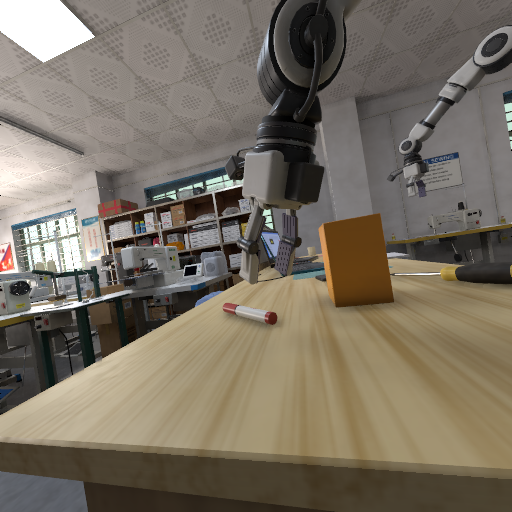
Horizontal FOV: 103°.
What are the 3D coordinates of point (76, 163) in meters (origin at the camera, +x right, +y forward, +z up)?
(-3.097, 3.498, 1.596)

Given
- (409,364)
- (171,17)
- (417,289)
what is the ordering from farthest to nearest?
(171,17)
(417,289)
(409,364)

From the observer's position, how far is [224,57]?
2.08 meters

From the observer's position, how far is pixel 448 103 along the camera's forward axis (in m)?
0.75

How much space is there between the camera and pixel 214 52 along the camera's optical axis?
201.1cm

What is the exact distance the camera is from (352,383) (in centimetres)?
14.0

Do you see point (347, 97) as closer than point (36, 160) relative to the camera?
Yes

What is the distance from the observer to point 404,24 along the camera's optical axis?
2.03 m

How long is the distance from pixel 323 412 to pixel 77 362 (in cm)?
311.6

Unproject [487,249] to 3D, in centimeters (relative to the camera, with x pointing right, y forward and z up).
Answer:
(290.2, 254.2, 8.1)

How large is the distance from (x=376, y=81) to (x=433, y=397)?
3867 millimetres

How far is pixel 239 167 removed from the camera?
278mm

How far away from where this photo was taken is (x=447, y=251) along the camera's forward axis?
115.38 inches

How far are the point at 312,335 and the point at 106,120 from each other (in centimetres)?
366.9

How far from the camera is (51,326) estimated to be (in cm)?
128.3

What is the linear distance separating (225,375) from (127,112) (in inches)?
136.94

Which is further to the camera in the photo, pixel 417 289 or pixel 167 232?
pixel 167 232

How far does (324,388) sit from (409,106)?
4.24 m

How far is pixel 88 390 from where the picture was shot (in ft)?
0.61

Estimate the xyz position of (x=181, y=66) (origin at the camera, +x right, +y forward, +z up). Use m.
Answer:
(-0.771, 2.099, 1.962)

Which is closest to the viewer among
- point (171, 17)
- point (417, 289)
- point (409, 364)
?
point (409, 364)

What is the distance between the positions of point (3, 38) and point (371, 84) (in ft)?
12.56

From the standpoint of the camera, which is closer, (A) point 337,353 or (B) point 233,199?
(A) point 337,353
